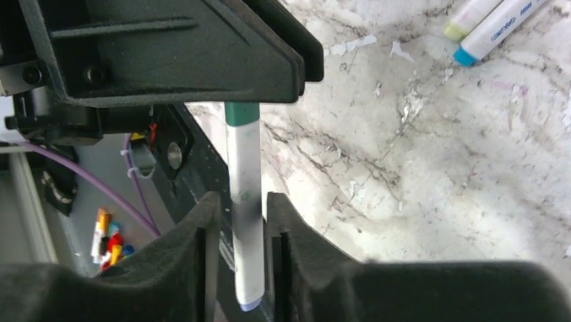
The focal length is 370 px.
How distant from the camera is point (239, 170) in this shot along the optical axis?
0.447 ft

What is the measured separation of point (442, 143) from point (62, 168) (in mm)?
732

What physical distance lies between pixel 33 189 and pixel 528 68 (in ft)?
8.680

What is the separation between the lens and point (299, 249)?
8.8cm

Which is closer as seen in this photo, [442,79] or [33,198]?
[442,79]

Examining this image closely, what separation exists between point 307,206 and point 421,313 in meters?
0.252

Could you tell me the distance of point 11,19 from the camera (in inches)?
4.32

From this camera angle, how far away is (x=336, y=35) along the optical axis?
9.78 inches

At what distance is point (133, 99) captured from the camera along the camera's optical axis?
11.6 centimetres

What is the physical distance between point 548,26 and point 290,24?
130 millimetres

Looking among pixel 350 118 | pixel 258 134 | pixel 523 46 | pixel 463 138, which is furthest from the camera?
pixel 350 118

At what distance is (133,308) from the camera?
2.17 inches

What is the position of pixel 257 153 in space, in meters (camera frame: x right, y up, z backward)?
(-0.011, 0.003, -0.135)

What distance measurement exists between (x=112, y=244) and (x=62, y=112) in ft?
0.921

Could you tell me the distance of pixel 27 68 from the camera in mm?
114

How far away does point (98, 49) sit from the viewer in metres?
0.121

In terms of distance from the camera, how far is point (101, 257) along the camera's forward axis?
60.1 centimetres

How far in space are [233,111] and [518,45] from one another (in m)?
0.143

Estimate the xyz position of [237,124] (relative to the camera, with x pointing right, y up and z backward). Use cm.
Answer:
(-1.7, 1.3, -12.7)

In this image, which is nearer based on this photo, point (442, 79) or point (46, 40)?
point (46, 40)

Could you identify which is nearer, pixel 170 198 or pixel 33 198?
pixel 170 198

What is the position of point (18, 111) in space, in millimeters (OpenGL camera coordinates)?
(-250, 46, -323)

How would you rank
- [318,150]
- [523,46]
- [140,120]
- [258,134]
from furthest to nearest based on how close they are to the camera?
[140,120] > [318,150] > [523,46] > [258,134]
